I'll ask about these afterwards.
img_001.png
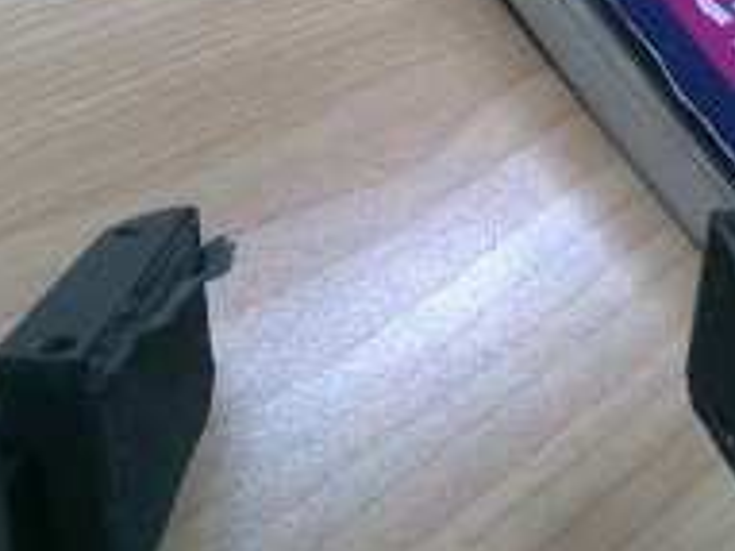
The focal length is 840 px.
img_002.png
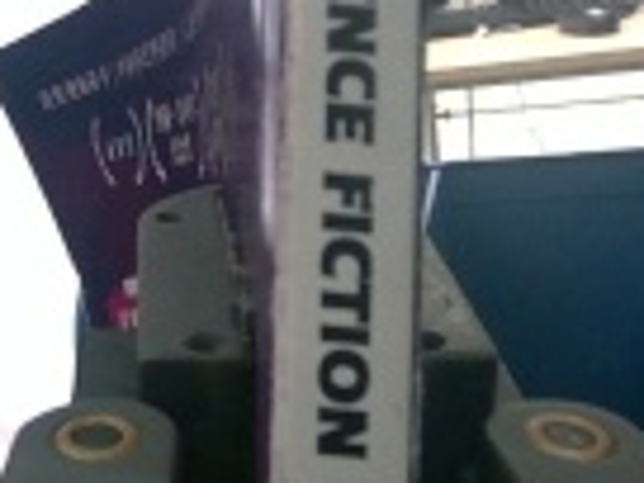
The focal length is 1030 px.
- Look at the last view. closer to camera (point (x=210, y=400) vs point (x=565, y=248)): point (x=210, y=400)
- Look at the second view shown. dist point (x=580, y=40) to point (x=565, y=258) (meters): 1.23
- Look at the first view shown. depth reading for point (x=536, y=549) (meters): 0.11
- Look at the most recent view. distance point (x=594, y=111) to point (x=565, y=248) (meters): 2.98
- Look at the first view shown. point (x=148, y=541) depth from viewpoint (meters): 0.08
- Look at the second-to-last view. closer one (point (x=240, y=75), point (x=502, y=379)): point (x=502, y=379)
